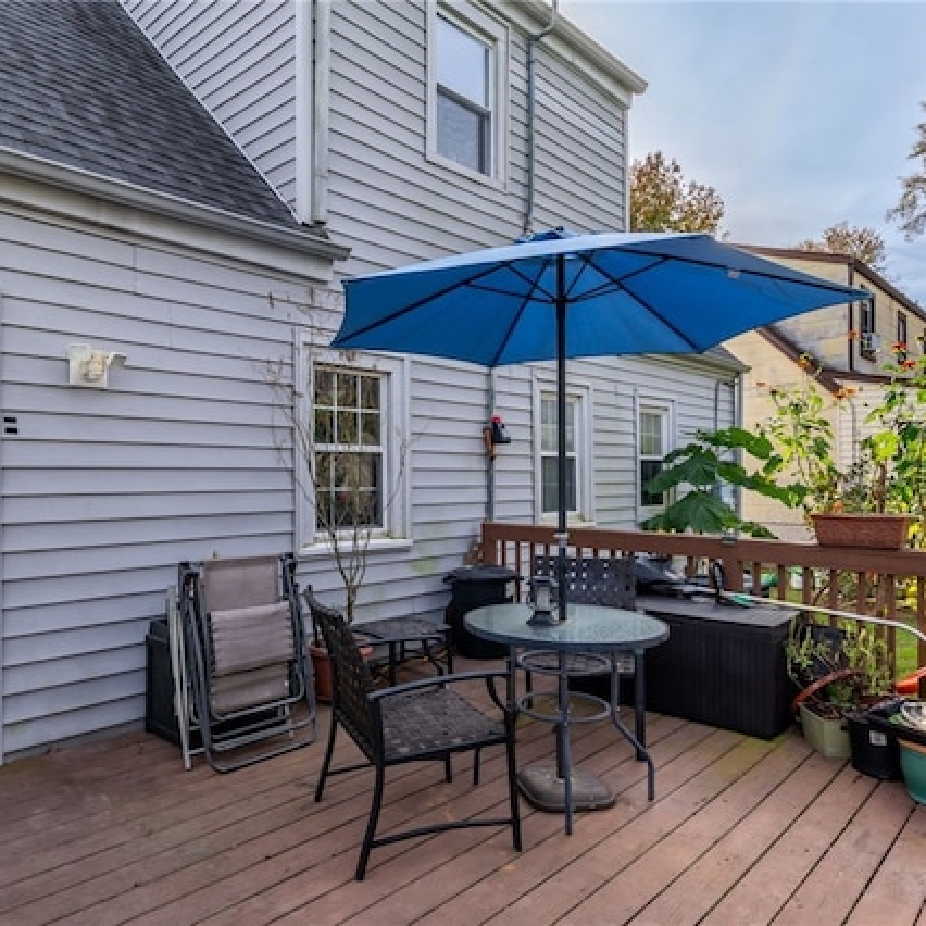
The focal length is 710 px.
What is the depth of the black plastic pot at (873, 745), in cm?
312.1
